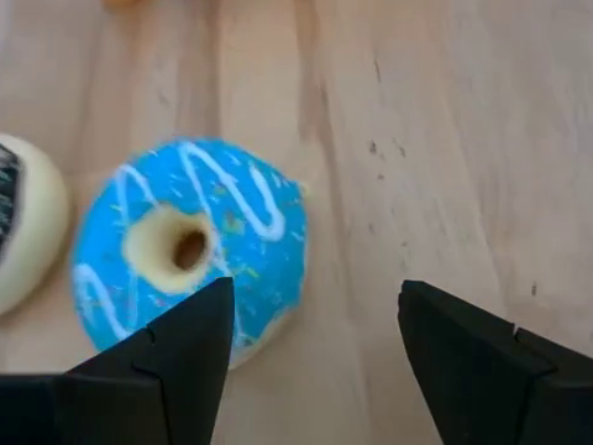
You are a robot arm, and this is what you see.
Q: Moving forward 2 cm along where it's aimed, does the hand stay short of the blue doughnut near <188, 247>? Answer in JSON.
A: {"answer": true}
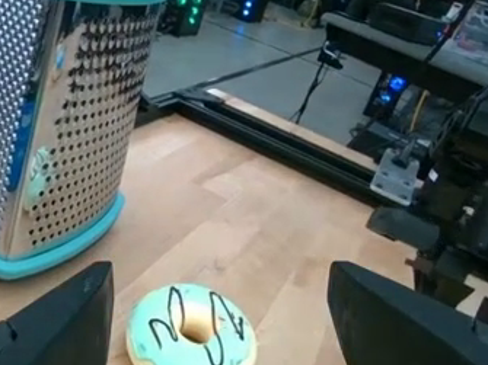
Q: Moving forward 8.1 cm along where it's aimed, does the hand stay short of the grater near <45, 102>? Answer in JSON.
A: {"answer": true}
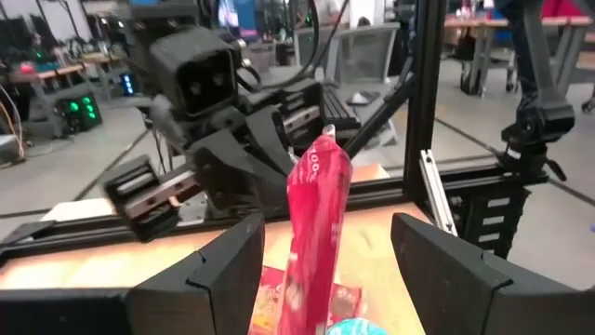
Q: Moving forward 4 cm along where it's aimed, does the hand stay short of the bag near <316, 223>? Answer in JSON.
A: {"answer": false}
